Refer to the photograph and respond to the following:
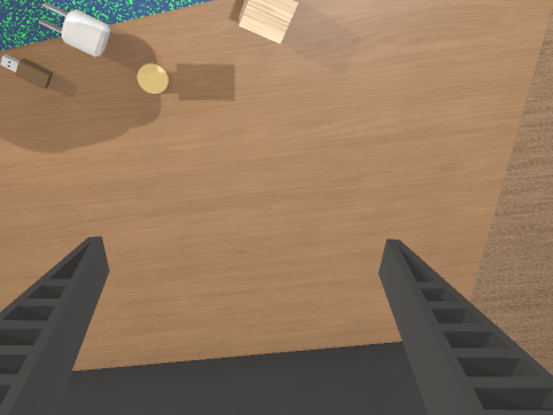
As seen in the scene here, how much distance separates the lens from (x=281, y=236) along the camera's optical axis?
0.443 metres

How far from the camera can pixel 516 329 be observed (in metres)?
1.811

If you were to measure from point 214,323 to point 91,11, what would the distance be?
0.368 m

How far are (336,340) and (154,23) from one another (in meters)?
0.434

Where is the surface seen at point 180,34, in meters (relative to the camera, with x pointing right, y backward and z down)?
(-0.074, -0.315, -0.133)

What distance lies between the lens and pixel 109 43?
0.314m

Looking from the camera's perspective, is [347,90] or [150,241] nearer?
[347,90]

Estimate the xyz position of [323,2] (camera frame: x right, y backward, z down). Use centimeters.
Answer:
(3.4, -31.1, -15.2)

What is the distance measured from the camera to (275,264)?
1.530 feet

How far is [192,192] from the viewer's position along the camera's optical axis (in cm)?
40.1

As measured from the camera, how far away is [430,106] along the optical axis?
369mm

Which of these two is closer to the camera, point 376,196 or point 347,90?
point 347,90

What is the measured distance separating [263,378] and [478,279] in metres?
1.321

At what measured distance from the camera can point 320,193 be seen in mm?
414

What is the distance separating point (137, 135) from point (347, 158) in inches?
7.56

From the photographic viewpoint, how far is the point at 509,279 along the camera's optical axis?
1.621 metres
